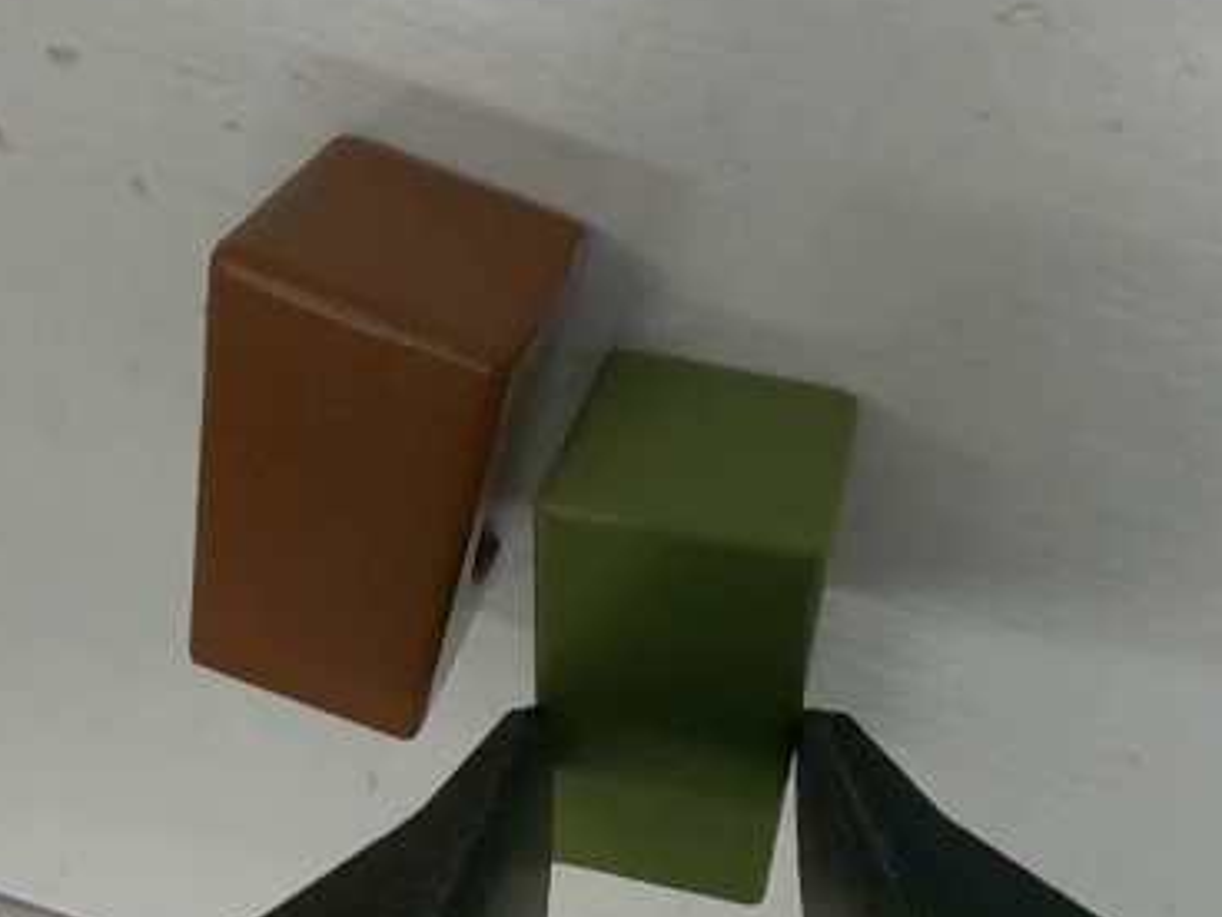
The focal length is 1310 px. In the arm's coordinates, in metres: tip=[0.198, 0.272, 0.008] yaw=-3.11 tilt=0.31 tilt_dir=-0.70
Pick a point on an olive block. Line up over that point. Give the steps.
Olive block: at (689, 569)
Spot straight below the gripper: (685, 709)
Offset right in the picture ≈ 0.002 m
Offset up in the picture ≈ 0.025 m
Picture right, in the arm's axes = (cos(yaw), sin(yaw)) = (cos(-3.11), sin(-3.11)) = (-1.000, -0.032)
Picture up, in the arm's axes = (-sin(yaw), cos(yaw)) = (0.032, -1.000)
Move = offset right × picture right + offset up × picture up = 0.002 × (-1.000, -0.032) + 0.025 × (0.032, -1.000) = (-0.001, -0.025) m
Target = tip + move = (0.198, 0.272) + (-0.001, -0.025) = (0.197, 0.247) m
Distance to move = √((-0.001)² + (-0.025)²) = 0.025 m
Lined up before the move (within 0.02 m)? 0.025 ≥ 0.02, so no
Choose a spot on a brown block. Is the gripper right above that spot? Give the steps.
Brown block: at (366, 430)
Spot straight below the gripper: (685, 709)
Offset right in the picture ≈ -0.032 m
Offset up in the picture ≈ 0.036 m
Picture right, in the arm's axes = (cos(yaw), sin(yaw)) = (cos(-3.11), sin(-3.11)) = (-1.000, -0.032)
Picture up, in the arm's axes = (-sin(yaw), cos(yaw)) = (0.032, -1.000)
Move = offset right × picture right + offset up × picture up = -0.032 × (-1.000, -0.032) + 0.036 × (0.032, -1.000) = (0.033, -0.035) m
Target = tip + move = (0.198, 0.272) + (0.033, -0.035) = (0.231, 0.237) m
Distance to move = √(0.033² + (-0.035)²) = 0.048 m
Lined up (within 0.02 m)? 0.048 ≥ 0.02, so no
